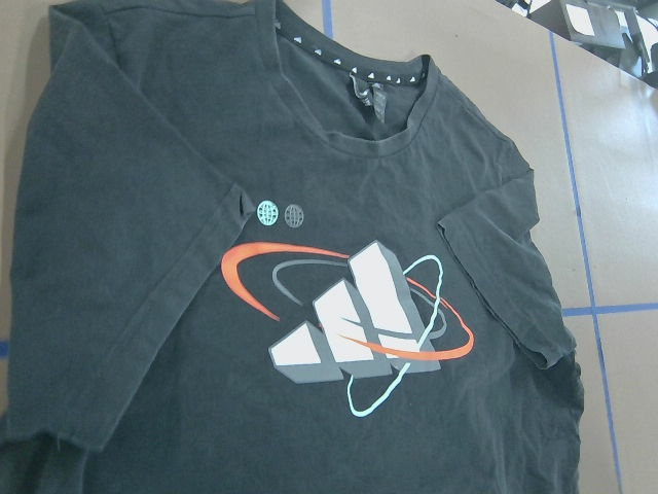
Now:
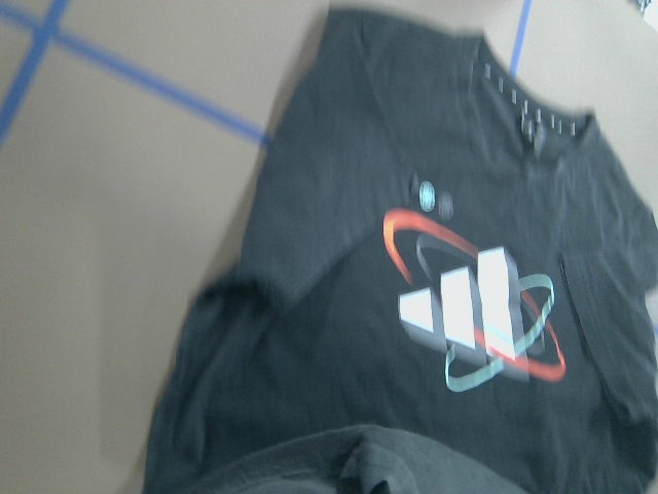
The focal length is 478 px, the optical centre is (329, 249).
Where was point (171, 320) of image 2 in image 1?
out of view
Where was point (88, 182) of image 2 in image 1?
out of view
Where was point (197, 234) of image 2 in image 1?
out of view
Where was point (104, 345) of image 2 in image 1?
out of view
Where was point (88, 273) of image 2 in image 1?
out of view
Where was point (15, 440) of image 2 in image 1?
out of view
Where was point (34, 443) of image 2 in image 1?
out of view
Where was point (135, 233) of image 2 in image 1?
out of view
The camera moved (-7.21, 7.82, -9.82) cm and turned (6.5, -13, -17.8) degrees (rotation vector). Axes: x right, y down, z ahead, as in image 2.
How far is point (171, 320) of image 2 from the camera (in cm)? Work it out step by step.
Same point in image 1: out of view, so can't triangulate
Depth ≈ 34.2 cm
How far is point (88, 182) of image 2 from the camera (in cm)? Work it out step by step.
Same point in image 1: out of view, so can't triangulate
Depth ≈ 33.1 cm
